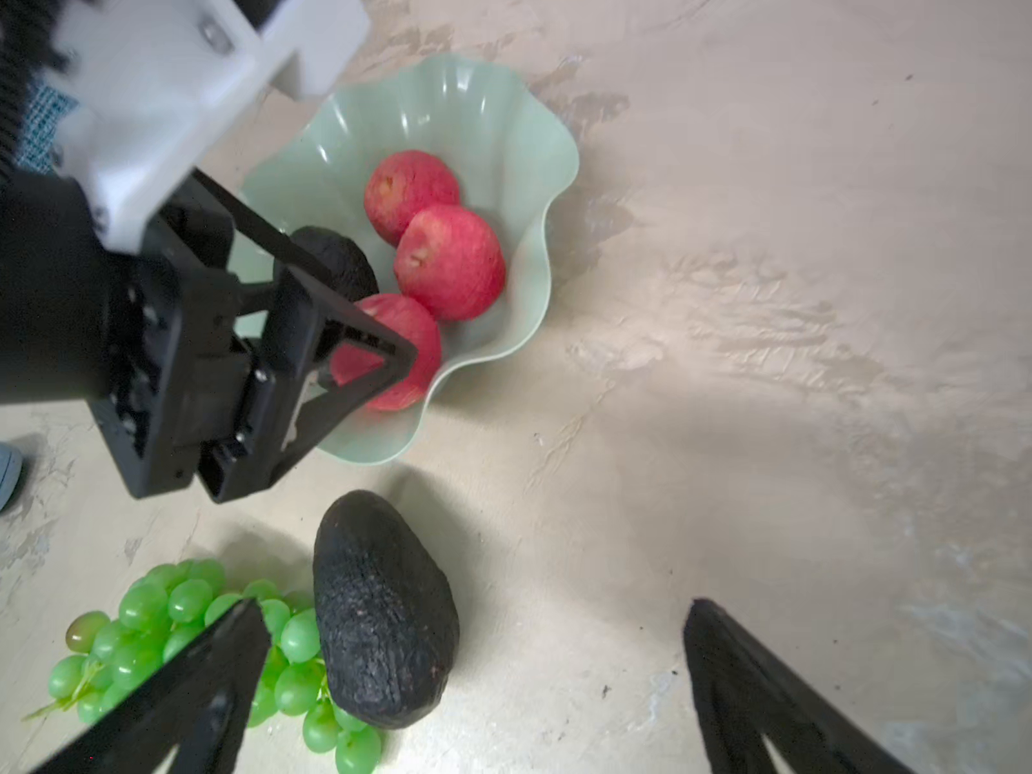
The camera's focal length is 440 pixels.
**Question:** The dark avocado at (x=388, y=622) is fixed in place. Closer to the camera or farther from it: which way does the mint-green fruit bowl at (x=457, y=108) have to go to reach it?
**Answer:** Closer

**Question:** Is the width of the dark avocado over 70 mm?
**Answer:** No

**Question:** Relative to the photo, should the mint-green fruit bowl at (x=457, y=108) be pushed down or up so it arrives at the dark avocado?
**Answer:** Down

